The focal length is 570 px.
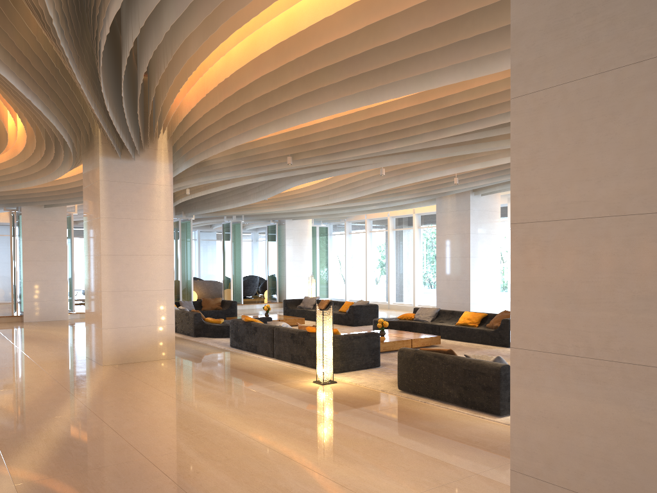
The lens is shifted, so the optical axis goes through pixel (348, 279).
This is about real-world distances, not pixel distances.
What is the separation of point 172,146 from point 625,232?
31.6 feet

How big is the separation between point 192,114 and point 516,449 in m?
7.41

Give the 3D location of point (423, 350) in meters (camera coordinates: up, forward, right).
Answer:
(-0.90, 7.20, 0.96)

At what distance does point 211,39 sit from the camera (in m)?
5.98

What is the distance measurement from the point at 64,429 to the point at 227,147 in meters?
4.84

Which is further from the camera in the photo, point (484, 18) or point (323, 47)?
point (323, 47)

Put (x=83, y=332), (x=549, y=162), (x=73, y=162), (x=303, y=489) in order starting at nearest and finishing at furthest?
(x=549, y=162) < (x=303, y=489) < (x=73, y=162) < (x=83, y=332)

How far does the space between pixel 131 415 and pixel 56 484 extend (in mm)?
2035

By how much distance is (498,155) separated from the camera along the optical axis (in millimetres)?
10306

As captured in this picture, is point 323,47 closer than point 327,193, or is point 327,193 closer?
point 323,47

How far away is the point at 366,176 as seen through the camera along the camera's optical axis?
13.5 meters

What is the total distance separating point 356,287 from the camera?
2345 cm

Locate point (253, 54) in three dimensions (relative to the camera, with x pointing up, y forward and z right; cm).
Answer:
(244, 618, -103)

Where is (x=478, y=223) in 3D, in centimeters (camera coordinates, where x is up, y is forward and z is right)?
(149, 1522, 348)

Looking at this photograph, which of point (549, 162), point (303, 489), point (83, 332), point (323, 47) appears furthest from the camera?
point (83, 332)

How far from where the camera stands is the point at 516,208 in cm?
284

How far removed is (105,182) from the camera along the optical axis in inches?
378

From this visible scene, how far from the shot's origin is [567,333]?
8.62 ft

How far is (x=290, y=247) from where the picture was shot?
22.9 meters

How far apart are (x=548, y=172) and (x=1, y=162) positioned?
12.8m

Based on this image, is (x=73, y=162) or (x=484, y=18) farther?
(x=73, y=162)

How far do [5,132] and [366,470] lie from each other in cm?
990

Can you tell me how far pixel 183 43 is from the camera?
20.1 feet
